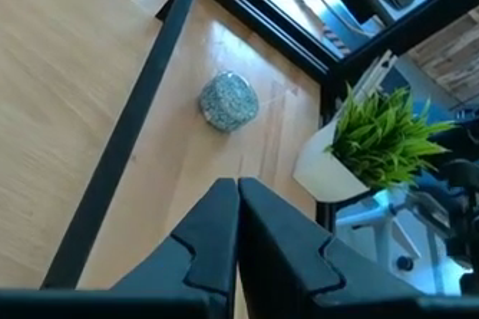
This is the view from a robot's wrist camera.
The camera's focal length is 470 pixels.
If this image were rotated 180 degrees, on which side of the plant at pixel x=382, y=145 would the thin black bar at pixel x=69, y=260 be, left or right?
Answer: Right
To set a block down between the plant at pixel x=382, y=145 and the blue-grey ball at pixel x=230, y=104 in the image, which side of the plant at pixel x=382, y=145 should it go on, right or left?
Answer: Left
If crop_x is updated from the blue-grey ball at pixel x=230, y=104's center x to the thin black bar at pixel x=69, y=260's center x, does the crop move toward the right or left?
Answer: Left
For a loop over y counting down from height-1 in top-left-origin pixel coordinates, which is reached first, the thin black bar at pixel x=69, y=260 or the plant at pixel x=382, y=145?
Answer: The thin black bar
